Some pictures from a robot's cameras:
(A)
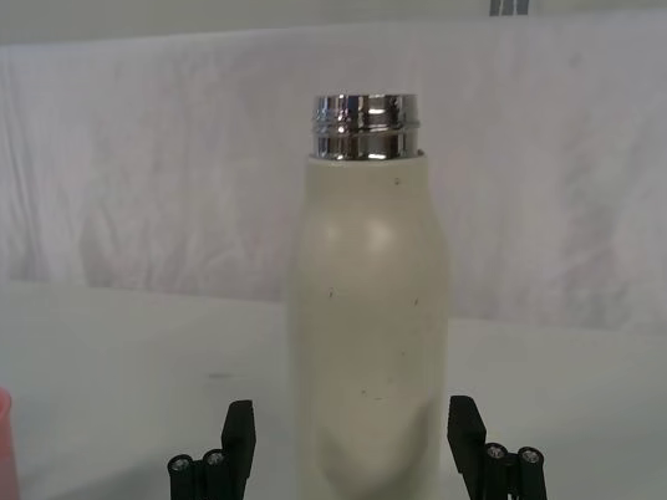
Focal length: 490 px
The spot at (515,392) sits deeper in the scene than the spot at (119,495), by 9 cm.
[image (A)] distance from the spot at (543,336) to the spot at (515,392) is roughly 11 cm
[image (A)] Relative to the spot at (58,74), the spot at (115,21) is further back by 22 cm.
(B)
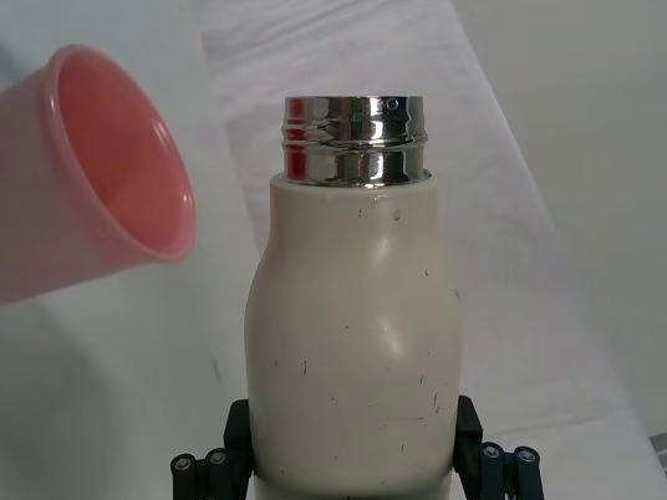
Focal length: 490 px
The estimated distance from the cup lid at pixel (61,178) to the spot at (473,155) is 50 cm.
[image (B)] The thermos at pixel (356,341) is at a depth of 13 cm.
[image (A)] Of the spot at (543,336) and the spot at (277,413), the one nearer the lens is the spot at (277,413).
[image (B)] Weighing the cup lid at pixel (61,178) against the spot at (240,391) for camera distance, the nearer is the cup lid at pixel (61,178).
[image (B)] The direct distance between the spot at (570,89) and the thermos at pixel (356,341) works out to 82 cm.
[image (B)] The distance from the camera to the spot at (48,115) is 12 cm.
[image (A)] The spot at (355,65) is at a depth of 54 cm.
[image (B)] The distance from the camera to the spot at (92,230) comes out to 12 cm.
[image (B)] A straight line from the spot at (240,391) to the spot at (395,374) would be 25 cm long.
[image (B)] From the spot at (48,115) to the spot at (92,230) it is 3 cm.
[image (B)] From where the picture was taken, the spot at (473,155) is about 56 cm away.
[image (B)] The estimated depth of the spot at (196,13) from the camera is 68 cm.
